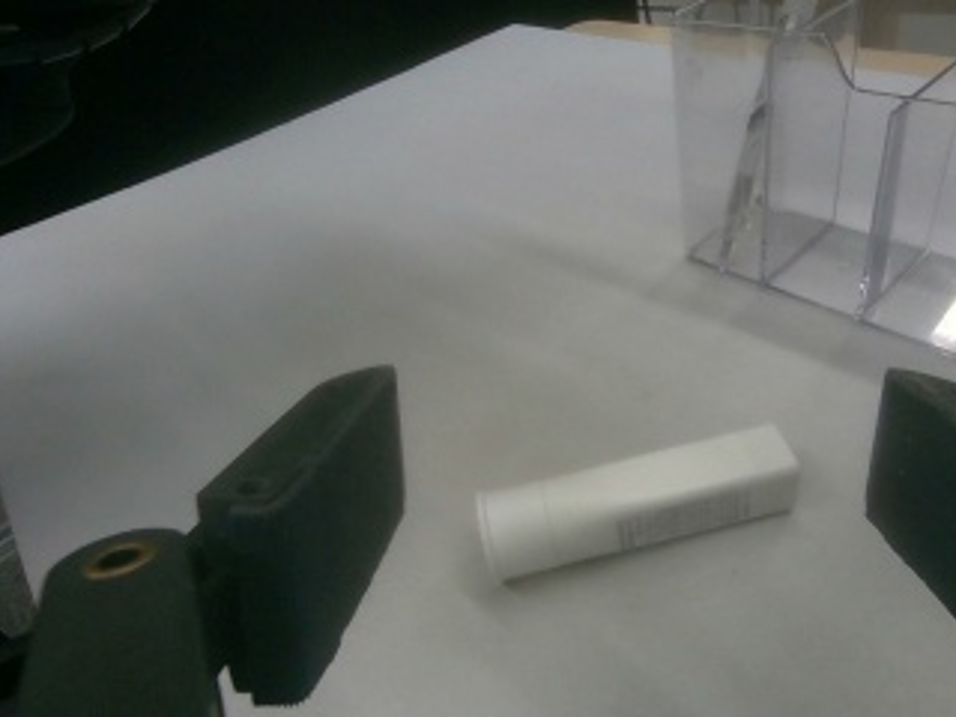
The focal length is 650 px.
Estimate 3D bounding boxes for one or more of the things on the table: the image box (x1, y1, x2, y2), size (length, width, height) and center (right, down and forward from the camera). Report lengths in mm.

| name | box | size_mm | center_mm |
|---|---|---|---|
| white tube | [478, 424, 798, 580] | [86, 19, 25] | [45, 43, 178] |

